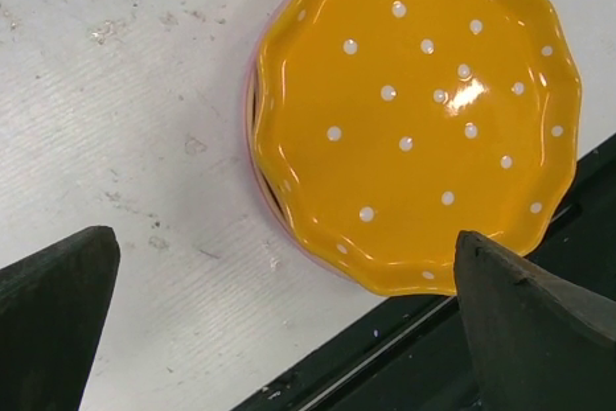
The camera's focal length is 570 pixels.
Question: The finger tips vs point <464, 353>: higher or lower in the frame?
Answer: In the frame, the finger tips appear higher than point <464, 353>.

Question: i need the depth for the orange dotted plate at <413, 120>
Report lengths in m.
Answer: The depth of the orange dotted plate at <413, 120> is 0.318 metres.

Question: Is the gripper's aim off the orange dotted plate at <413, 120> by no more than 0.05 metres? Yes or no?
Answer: no

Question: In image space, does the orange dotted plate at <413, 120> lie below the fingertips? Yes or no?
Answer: No.

